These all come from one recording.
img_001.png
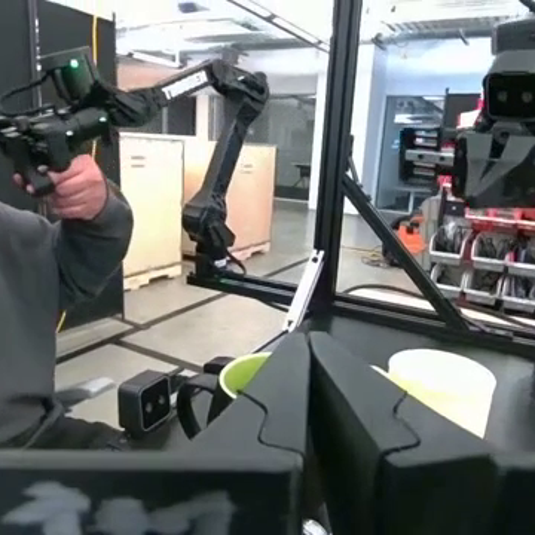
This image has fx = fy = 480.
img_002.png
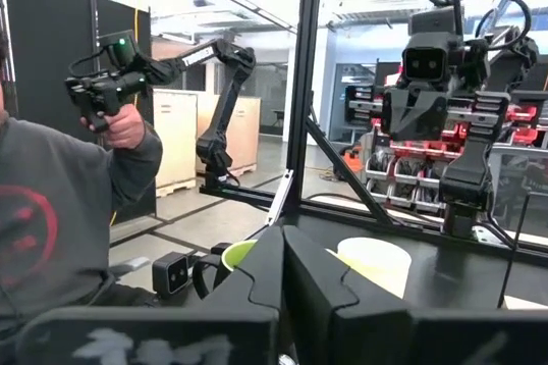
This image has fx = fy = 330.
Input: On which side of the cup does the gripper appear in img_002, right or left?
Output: Left
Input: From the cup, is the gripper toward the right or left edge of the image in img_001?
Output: Left
